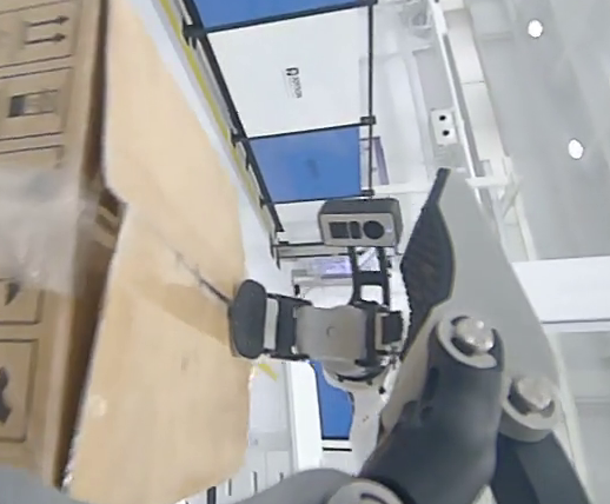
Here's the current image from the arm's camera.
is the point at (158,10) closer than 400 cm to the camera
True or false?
True.
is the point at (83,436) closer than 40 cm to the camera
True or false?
True.
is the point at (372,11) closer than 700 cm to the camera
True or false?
True.
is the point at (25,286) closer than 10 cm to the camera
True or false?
False.
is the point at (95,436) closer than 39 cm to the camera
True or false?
True.
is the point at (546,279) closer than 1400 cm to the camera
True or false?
True.
